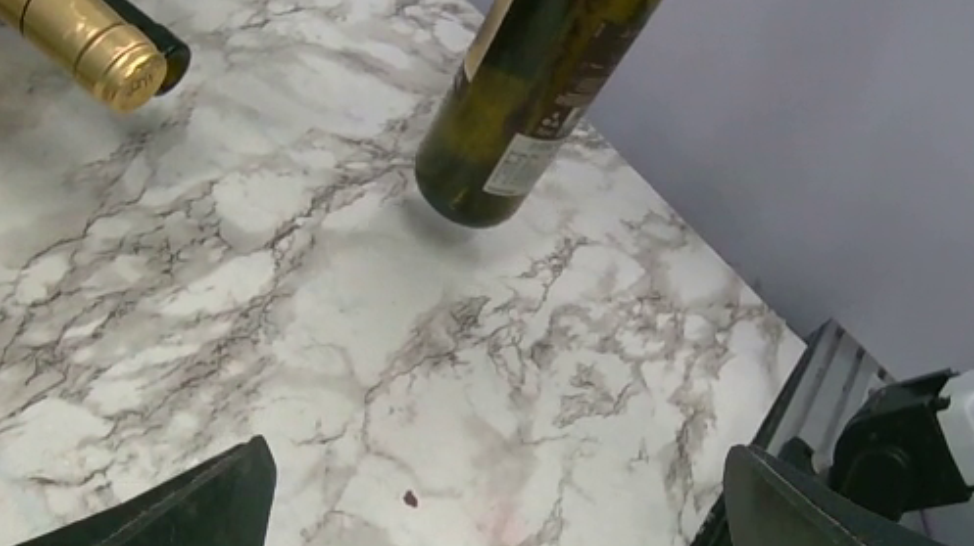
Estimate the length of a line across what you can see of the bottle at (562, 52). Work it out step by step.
True size ≈ 6.9 cm
Edge pixels: (491, 12), (607, 77)
Size in the image = √((607 - 491)² + (77 - 12)²) = 133 px
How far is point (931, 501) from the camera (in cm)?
43.4
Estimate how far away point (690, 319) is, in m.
0.645
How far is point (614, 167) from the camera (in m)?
0.725
